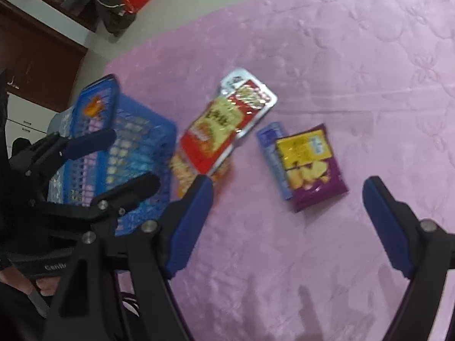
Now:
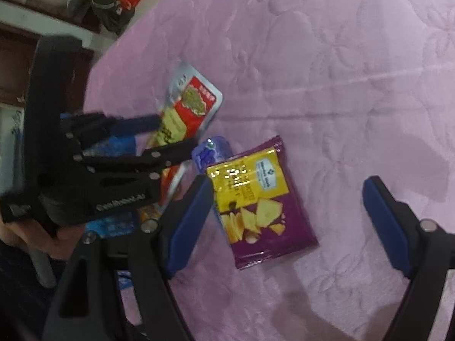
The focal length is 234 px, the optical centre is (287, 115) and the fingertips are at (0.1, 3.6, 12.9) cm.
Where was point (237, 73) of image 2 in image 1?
[291, 82]
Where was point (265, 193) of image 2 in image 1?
[317, 156]
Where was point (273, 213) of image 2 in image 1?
[322, 169]
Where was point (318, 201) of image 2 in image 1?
[349, 162]
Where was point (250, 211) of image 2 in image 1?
[308, 168]
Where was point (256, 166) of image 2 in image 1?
[310, 140]
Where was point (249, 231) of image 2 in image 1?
[306, 180]
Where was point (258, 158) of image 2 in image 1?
[311, 135]
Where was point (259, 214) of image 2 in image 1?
[313, 170]
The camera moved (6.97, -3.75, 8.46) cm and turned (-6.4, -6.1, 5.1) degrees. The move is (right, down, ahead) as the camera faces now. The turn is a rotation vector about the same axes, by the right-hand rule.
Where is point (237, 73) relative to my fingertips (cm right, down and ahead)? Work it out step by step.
In image 1: (291, 82)
Lens distortion: small
Without the rotation = (291, 82) rotated by (6.4, 6.1, -5.1) degrees = (312, 53)
Disparity in x = 312 − 237 = 75 px
Pixels from centre = 312 − 287 = 25 px
Depth = (focal length × move right − pixels from centre × move ahead) / disparity = (234 × 6.97 − 25 × 8.46) / 75 = (1630.98 − 211.5) / 75 = 1419.48 / 75 = 18.9 cm
Right of the camera ≈ -4.2 cm
Down from the camera ≈ -3.5 cm
From the fingertips = (right, down, depth) − fingertips = (-4.2, -3.5, 18.9) − (0.1, 3.6, 12.9) = (-4.3, -7.1, 6.0) cm
Would the fingertips close on that exact spot? no
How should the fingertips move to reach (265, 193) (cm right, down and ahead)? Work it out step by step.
In image 1: (317, 156)
Lens distortion: small
Without the rotation = (317, 156) rotated by (6.4, 6.1, -5.1) degrees = (345, 126)
Disparity in x = 345 − 265 = 80 px
Pixels from centre = 345 − 287 = 58 px
Depth = (focal length × move right − pixels from centre × move ahead) / disparity = (234 × 6.97 − 58 × 8.46) / 80 = (1630.98 − 490.68) / 80 = 1140.3 / 80 = 14.3 cm
Right of the camera ≈ -1.4 cm
Down from the camera ≈ 4.9 cm
From the fingertips = (right, down, depth) − fingertips = (-1.4, 4.9, 14.3) − (0.1, 3.6, 12.9) = (-1.5, 1.3, 1.4) cm
Would the fingertips close on that exact spot? maybe
